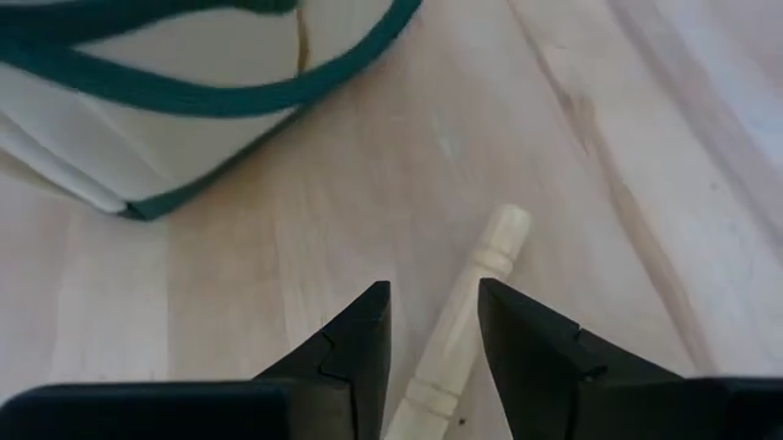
If the gripper drifted off the green strap at pixel <39, 36> and ended up over the wooden handle at pixel <436, 385>, which way did it drift, right or left?
right

Poking the wooden handle at pixel <436, 385> so it drifts away from the green strap at pixel <39, 36>: left or right side, as the camera sees it?
left

